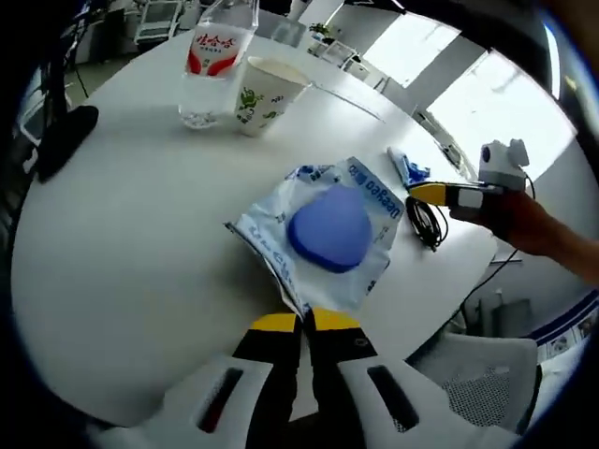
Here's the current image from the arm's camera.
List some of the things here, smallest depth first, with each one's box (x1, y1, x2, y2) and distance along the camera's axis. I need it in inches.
paper cup: [234, 56, 310, 137], 5.9 in
blue silicone object: [287, 185, 373, 273], 6.4 in
black coiled cable: [405, 196, 448, 252], 12.4 in

